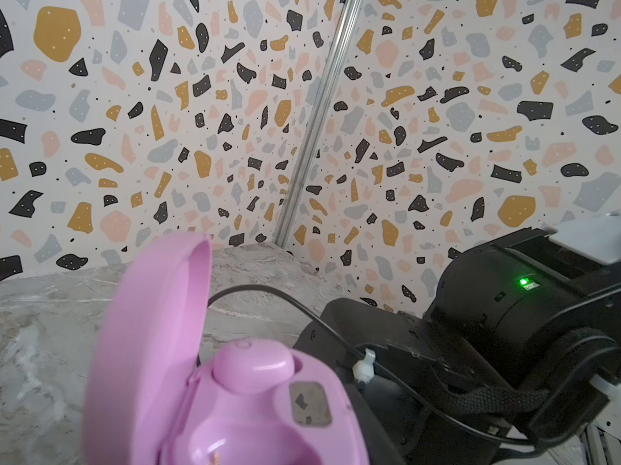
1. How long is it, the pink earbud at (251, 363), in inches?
The longest side of the pink earbud at (251, 363) is approximately 0.8in.
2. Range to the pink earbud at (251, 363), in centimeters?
The pink earbud at (251, 363) has a depth from the camera of 8.2cm.
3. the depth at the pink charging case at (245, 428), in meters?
Relative to the camera, the pink charging case at (245, 428) sits at a depth of 0.069m.
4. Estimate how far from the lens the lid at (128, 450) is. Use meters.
The range from the camera to the lid at (128, 450) is 0.052m.
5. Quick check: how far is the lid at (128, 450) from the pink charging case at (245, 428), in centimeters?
The direct distance between the lid at (128, 450) and the pink charging case at (245, 428) works out to 2.5cm.
